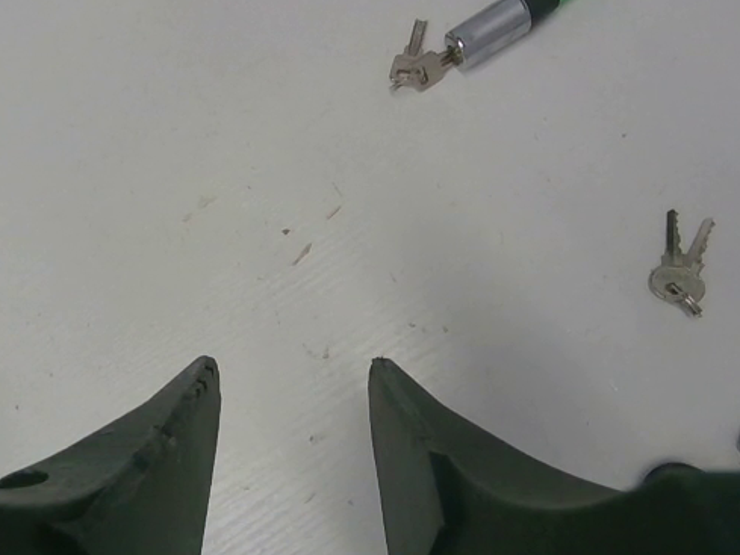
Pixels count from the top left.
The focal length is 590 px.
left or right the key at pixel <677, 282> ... Right
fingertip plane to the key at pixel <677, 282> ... 10 centimeters
